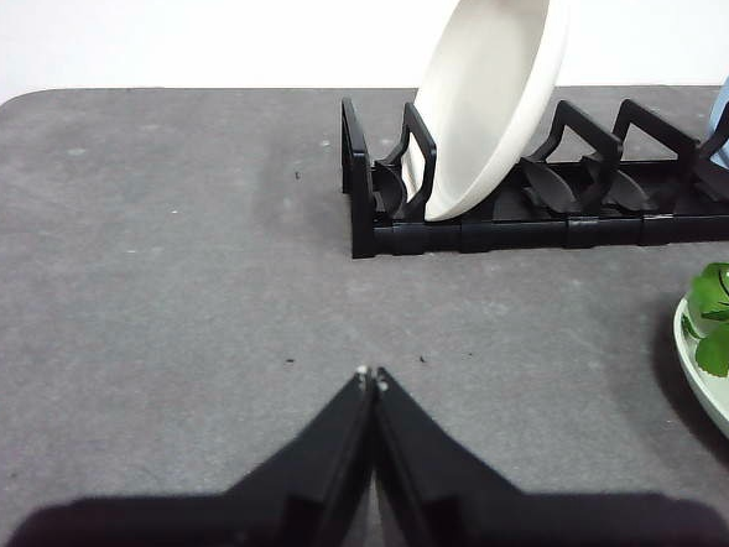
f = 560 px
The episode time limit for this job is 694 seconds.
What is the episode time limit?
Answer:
The episode time limit is 694 seconds.
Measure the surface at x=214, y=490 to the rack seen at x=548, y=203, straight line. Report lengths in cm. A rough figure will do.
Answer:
32cm
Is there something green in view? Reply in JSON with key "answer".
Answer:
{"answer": "yes"}
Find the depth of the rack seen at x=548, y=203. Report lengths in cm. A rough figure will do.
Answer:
43cm
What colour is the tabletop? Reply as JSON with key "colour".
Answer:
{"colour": "grey"}
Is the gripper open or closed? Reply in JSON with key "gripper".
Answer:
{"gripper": "closed"}
